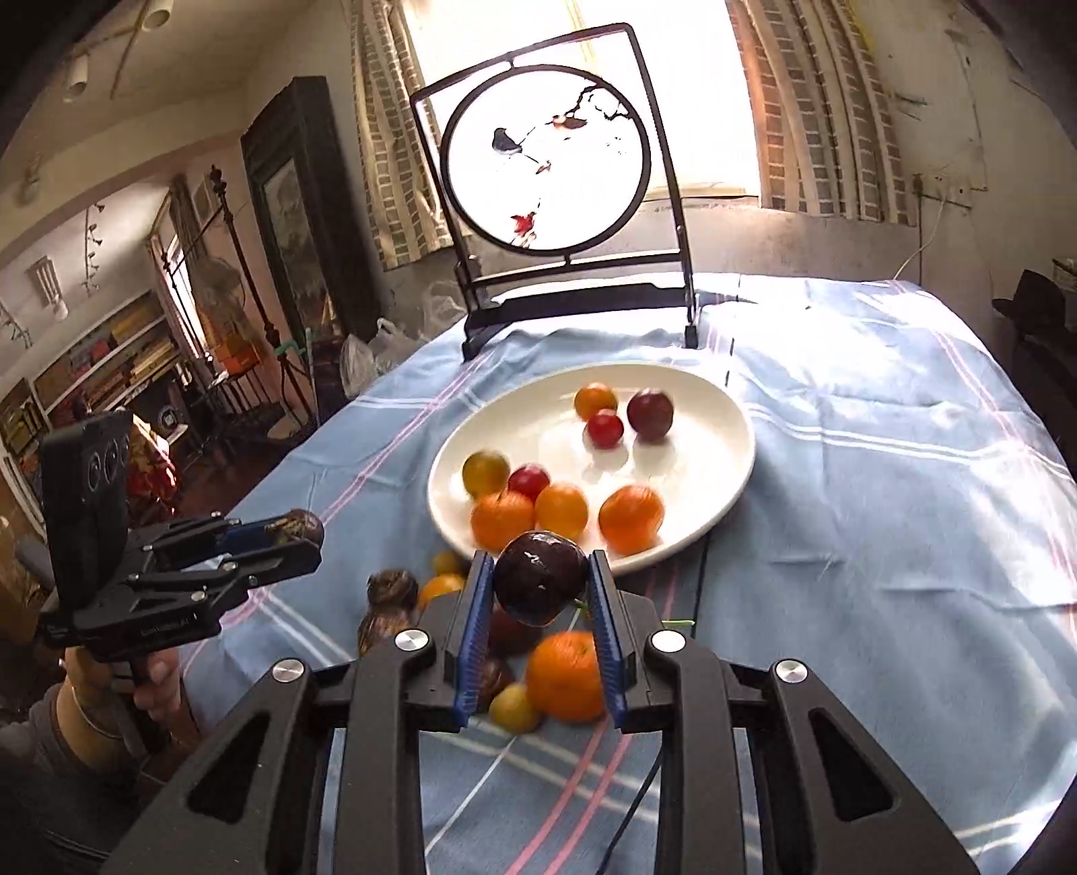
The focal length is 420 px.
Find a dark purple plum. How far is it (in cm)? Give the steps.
Location: (538, 578)
Opposite edges: (504, 610), (571, 542)
Size in pixels = √((571 - 504)² + (610 - 542)²) = 95 px
Real size ≈ 2.9 cm
Depth = focal length · real size / size in pixels = 420 · 2.9 / 95 = 12.8 cm
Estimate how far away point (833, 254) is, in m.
0.847
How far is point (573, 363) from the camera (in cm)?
52.7
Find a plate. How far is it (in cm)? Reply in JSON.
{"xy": [713, 417], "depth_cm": 32.1}
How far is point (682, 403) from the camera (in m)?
0.353
